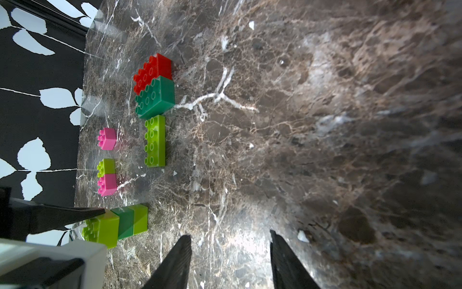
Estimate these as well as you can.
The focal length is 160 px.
Operator: how should u move the fingers to reach the green toy block at pixel [154, 100] (side, height, depth)
Reply in plain English.
Robot: Estimate: 9.4 centimeters left, 4.8 centimeters up and 14.2 centimeters forward.
Operator: Which side would I find the long lime brick at pixel [154, 148] on relative to my fingers, left or right? Reply in plain English.
Robot: Looks like left.
Operator: The pink brick at pixel [106, 137] - right of the hand or not?
Robot: No.
